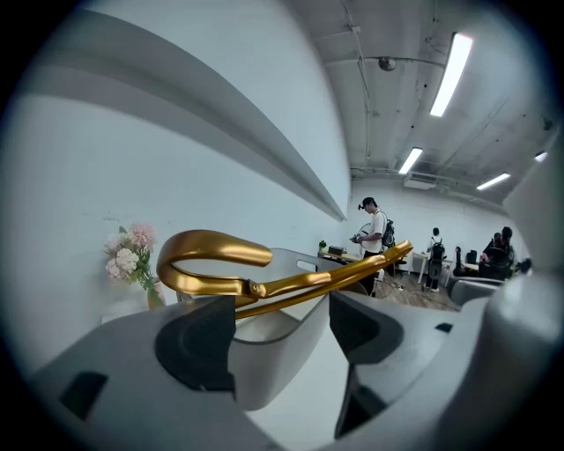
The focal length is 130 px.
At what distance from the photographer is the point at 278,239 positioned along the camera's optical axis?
3.080 ft

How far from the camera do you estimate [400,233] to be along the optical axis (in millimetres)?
3439

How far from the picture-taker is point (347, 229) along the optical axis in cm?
439.7

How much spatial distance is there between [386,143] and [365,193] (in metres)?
1.968

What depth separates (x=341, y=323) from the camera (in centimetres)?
6.6

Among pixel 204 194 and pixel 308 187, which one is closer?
pixel 204 194

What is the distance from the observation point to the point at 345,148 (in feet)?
7.892

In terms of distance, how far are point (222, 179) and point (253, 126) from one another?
0.268 metres

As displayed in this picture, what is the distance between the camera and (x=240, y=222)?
2.003ft

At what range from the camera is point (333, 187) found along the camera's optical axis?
5.258 feet

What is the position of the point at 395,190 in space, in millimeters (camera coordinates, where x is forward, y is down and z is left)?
(3575, -1158, -3728)

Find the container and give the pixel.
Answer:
[283, 331]

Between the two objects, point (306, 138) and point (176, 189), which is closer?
point (176, 189)

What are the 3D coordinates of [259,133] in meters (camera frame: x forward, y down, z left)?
(0.539, -0.427, 0.109)

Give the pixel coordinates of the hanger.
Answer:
(290, 284)

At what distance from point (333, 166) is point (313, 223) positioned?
2.493 feet

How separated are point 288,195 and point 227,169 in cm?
54.2

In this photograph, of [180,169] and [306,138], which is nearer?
[180,169]

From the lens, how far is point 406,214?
3.352m
